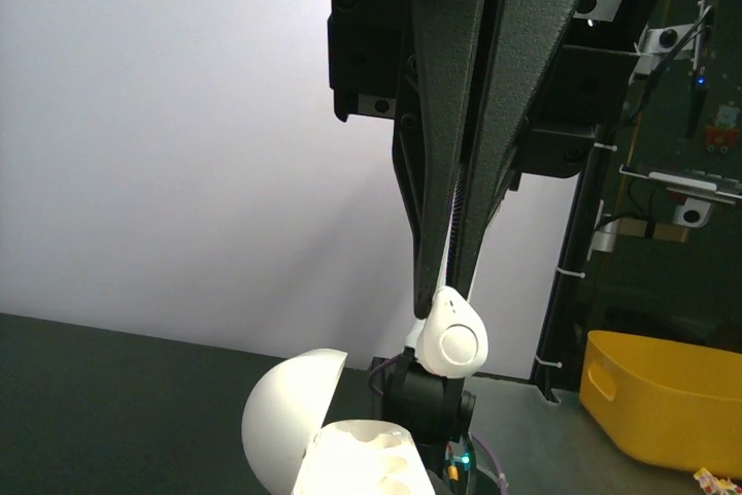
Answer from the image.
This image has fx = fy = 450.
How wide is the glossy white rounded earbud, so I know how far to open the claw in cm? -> ~1.6 centimetres
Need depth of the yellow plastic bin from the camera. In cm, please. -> ~53.5 centimetres
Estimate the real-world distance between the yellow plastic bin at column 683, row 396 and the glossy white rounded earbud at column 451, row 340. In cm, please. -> ~58.6 centimetres
